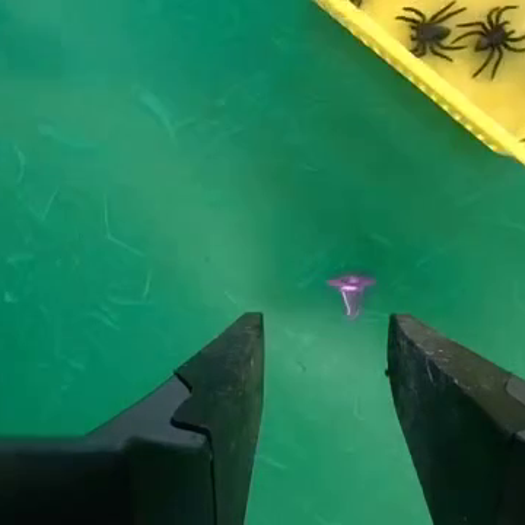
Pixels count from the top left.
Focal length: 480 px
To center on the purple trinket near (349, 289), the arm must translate right.
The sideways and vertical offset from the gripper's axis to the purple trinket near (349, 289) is 1.6 cm right and 4.2 cm down.
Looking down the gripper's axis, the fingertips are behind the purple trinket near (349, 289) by 12.2 cm.
